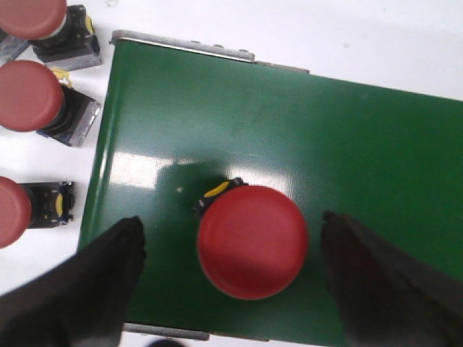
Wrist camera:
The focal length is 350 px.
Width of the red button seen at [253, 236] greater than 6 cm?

no

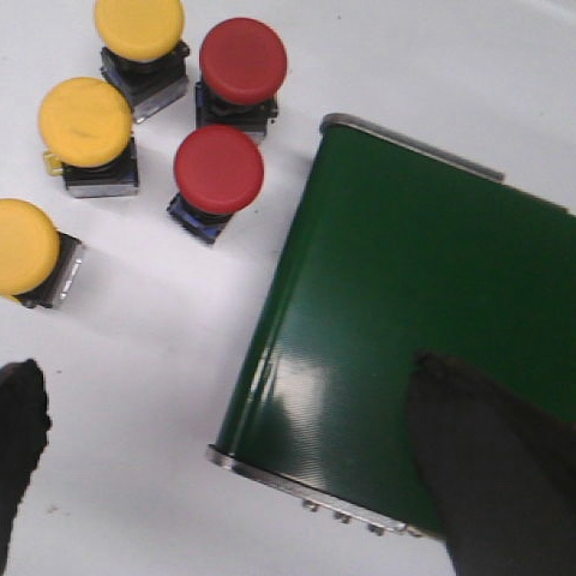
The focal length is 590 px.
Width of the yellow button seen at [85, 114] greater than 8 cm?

no

